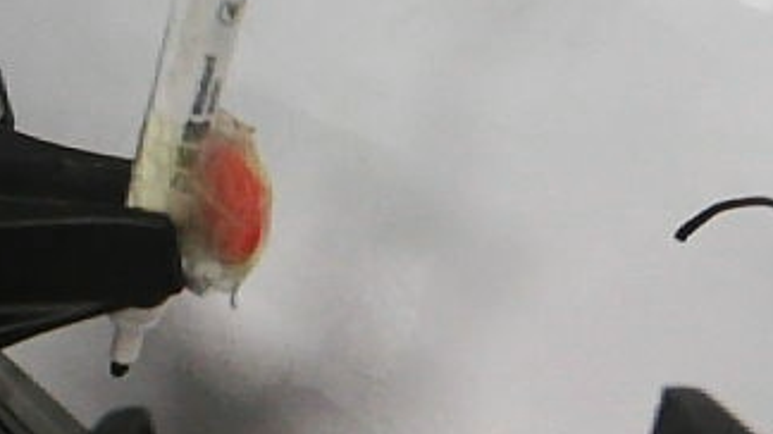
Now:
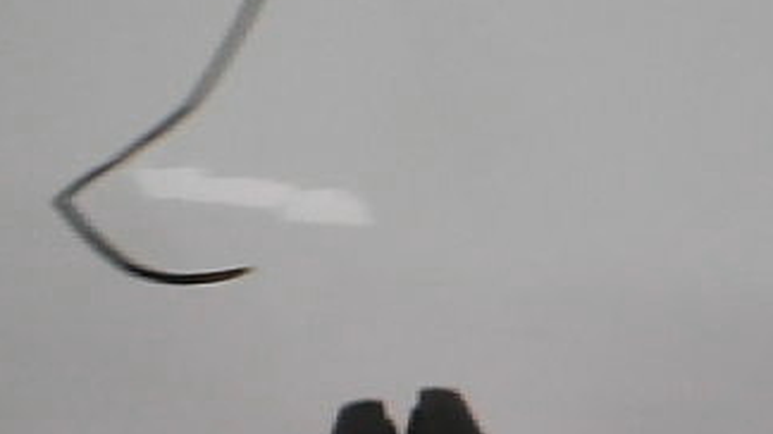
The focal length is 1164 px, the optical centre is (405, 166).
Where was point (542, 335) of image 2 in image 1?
out of view
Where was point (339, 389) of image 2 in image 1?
out of view
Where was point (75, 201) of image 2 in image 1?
out of view
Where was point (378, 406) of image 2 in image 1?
on the gripper
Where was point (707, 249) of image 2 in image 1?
out of view
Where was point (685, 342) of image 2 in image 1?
out of view
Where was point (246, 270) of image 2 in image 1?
out of view
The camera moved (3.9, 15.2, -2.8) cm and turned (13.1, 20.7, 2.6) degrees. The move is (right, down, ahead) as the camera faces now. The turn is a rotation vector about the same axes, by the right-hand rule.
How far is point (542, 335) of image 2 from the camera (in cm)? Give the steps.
Same point in image 1: out of view, so can't triangulate
Depth ≈ 24.7 cm
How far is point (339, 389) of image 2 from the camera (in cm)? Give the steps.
Same point in image 1: out of view, so can't triangulate
Depth ≈ 26.5 cm
